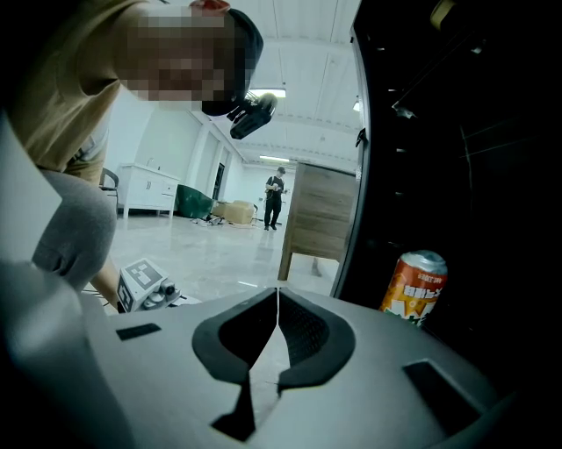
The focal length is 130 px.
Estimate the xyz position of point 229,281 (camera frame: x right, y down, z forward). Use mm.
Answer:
(-287, 328, 648)

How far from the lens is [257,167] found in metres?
4.858

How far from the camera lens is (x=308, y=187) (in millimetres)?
751

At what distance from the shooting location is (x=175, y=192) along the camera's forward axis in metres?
2.039

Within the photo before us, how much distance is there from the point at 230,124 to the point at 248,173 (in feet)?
6.433

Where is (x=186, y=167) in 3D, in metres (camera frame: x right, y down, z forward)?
(-2.478, -1.395, 2.826)

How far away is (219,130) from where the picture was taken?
3372mm

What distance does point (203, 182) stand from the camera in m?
3.651

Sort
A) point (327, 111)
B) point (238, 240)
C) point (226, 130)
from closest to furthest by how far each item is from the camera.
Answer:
point (238, 240) → point (327, 111) → point (226, 130)

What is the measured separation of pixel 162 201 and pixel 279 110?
3109 millimetres

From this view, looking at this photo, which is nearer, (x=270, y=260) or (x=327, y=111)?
(x=270, y=260)

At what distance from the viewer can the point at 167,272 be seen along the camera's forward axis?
1.806ft

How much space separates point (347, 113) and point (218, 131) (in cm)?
358.6

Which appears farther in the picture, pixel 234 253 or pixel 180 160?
pixel 180 160

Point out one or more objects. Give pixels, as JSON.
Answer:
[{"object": "can", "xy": [413, 288]}]

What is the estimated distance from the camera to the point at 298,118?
8.984 feet

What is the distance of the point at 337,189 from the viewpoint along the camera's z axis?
745 mm

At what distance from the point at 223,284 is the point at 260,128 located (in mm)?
4156
